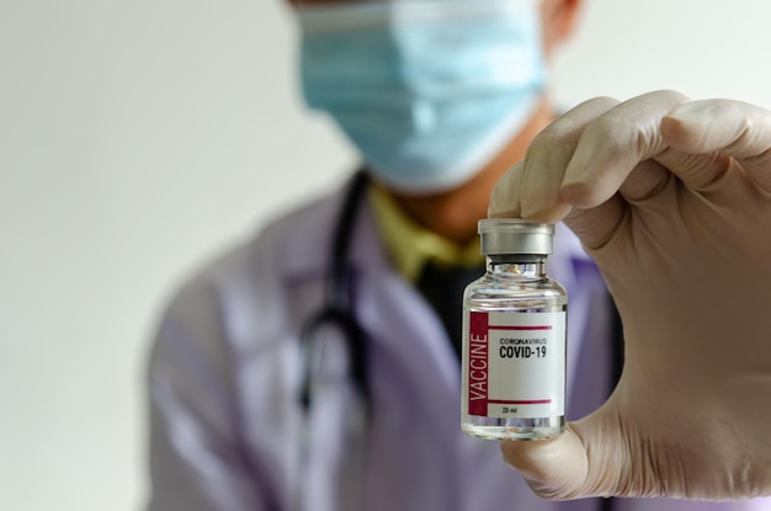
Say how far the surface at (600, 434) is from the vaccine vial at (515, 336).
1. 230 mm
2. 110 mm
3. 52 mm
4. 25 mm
3.
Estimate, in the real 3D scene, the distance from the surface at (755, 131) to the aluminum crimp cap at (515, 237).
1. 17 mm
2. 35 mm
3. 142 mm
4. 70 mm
4.
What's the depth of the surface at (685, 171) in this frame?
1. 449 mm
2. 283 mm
1.
